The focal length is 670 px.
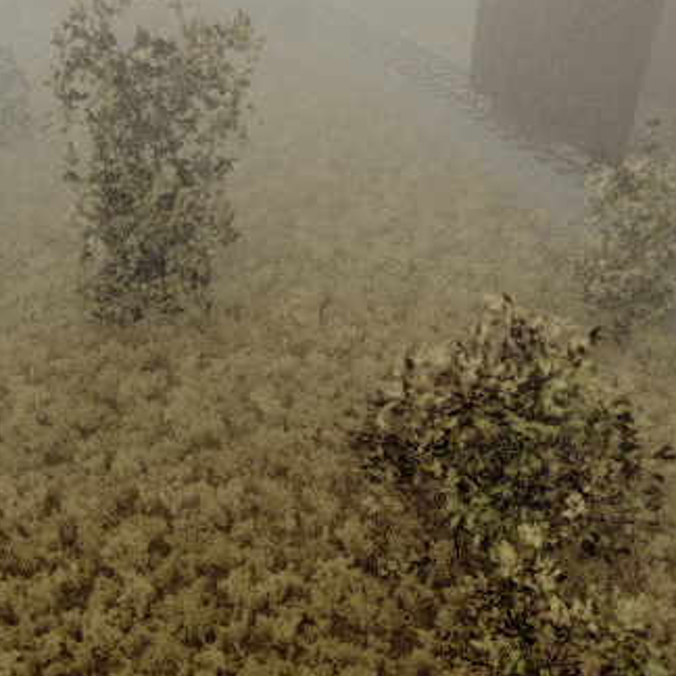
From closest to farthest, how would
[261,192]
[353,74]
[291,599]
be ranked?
[291,599]
[261,192]
[353,74]

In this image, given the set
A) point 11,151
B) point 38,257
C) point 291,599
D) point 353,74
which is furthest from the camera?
point 353,74

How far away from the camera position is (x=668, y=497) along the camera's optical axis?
33.2ft

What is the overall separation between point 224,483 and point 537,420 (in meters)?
5.24

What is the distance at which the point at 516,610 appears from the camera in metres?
5.67

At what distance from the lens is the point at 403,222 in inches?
708

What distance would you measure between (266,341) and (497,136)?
12.4 metres

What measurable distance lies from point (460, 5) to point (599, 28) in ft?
97.0

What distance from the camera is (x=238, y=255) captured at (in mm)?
17099

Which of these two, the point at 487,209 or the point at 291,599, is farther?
the point at 487,209

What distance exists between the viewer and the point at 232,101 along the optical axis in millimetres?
11579

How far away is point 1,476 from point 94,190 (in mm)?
5293

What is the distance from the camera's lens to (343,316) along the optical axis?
14.8m

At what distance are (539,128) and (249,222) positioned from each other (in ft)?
28.1

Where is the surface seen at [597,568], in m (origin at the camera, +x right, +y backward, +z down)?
(3.34, -9.33, 3.09)

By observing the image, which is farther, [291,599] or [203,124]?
[203,124]

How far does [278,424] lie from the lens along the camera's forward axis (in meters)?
12.0

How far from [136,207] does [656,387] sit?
9.59 m

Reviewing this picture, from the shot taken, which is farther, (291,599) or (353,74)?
(353,74)

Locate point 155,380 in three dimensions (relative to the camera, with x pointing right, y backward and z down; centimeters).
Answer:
(-354, -1241, 82)

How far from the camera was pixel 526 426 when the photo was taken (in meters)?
7.62

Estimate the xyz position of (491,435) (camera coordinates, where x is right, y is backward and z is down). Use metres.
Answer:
(1.63, -7.78, 1.11)

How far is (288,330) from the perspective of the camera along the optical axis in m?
14.2
